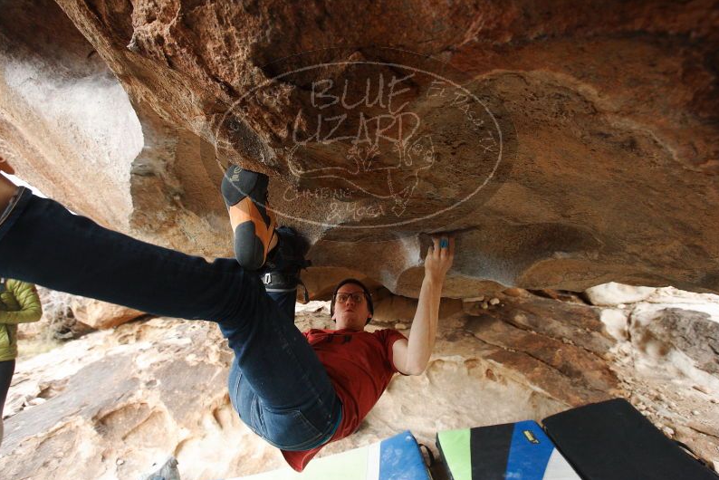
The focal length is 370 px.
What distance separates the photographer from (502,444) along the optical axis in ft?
6.48

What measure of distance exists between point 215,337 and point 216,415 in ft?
2.54

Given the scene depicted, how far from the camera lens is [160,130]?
1.56 metres

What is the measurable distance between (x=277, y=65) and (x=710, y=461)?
2577 millimetres

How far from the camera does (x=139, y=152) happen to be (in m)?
1.68

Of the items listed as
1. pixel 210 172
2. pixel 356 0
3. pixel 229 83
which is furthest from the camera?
pixel 210 172

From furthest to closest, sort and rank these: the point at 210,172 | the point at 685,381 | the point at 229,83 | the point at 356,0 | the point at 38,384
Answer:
the point at 38,384 → the point at 685,381 → the point at 210,172 → the point at 229,83 → the point at 356,0

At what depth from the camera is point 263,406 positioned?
128cm

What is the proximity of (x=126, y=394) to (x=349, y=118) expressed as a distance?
255 cm

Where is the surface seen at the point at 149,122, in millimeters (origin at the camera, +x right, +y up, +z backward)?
(-851, 476, -1511)

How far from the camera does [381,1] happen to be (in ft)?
2.23

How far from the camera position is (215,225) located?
222 cm

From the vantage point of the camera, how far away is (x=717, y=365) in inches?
90.1

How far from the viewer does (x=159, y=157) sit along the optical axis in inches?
67.1

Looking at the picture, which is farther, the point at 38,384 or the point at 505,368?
the point at 38,384

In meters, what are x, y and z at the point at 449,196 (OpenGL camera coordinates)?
(0.32, 0.16, -1.32)

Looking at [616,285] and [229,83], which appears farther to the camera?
[616,285]

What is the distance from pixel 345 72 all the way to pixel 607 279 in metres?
1.80

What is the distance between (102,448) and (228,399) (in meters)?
0.72

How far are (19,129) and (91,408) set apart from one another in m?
1.74

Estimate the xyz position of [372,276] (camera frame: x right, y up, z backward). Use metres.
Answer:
(0.09, -0.24, -2.43)

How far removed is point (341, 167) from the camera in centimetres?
119

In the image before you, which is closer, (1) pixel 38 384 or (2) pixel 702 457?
(2) pixel 702 457
